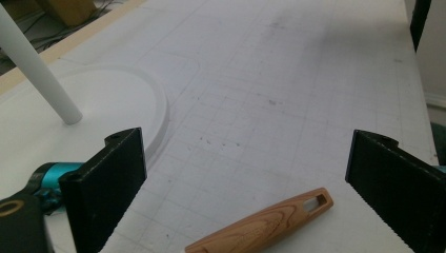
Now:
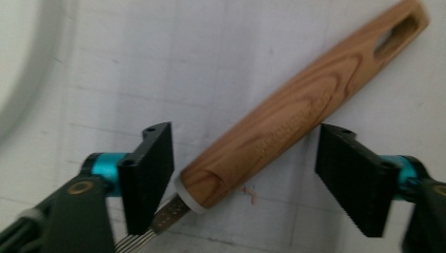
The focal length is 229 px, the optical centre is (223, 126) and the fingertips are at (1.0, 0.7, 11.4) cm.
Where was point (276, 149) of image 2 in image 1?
[245, 245]
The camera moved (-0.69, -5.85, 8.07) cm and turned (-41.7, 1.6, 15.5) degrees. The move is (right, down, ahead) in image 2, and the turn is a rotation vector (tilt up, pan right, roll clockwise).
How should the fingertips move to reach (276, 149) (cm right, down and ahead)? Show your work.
In image 1: (245, 245)
Lens distortion: small
Corrected for the turn = (245, 245) rotated by (41.7, -1.6, -15.5) degrees = (243, 61)
Disparity in y = 61 − 149 = -88 px
Pixels from centre = 61 − 126 = -65 px
Depth = (focal length × move down − pixels from centre × move ahead) ÷ disparity = (229 × (-5.85) − (-65) × 8.07) ÷ (-88) = (-1339.65 − (-524.55)) ÷ (-88) = -815.1 ÷ (-88) = 9.3 cm
Right of the camera = (x − centre x) × depth ÷ focal length = (276 − 223) × 9.3 ÷ 229 = 2.2 cm
Down from the camera = (y − centre y) × depth ÷ focal length = (149 − 126) × 9.3 ÷ 229 = 0.9 cm
Offset = (right, down, depth) − fingertips = (2.2, 0.9, 9.3) − (1.0, 0.7, 11.4) = (1.2, 0.2, -2.1) cm
Between the fingers? yes
